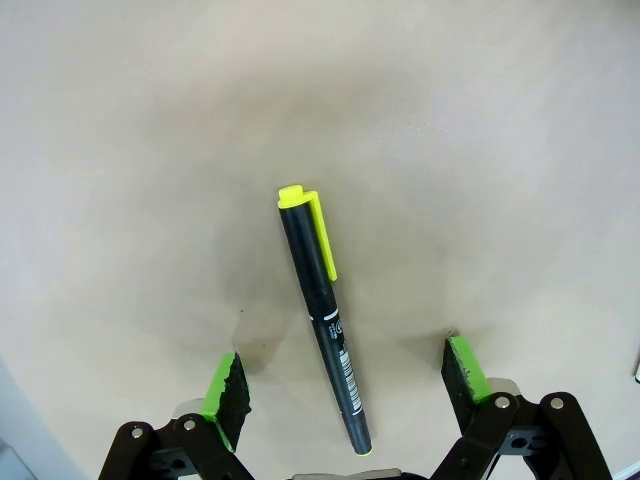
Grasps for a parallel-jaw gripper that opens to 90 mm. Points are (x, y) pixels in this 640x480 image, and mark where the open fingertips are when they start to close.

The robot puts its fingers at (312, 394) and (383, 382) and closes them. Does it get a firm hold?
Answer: Yes

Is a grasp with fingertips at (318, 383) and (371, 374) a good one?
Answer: Yes

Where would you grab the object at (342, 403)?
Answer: [[297, 353], [375, 341]]

